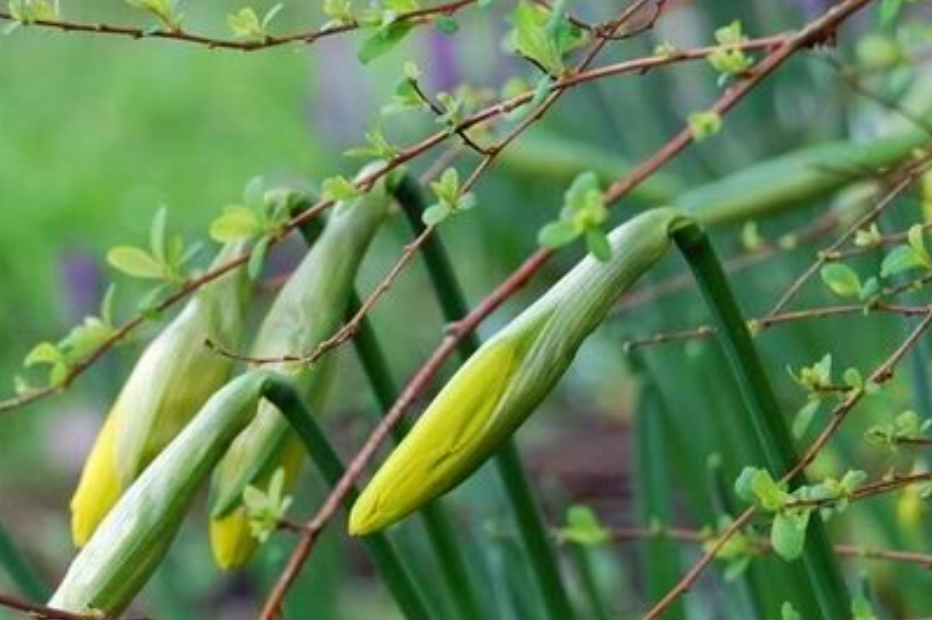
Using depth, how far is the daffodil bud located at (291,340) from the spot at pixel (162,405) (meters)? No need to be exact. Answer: Approx. 0.03 m.
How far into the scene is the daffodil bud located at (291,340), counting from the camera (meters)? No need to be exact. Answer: Approx. 0.62 m.
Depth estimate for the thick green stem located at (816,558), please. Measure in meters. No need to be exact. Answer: Approx. 0.63 m.
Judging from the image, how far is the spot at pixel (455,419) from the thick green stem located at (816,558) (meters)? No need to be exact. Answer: Approx. 0.10 m.
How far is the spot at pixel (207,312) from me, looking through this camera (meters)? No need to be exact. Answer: Approx. 0.63 m.
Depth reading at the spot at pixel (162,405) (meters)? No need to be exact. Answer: Approx. 0.62 m.
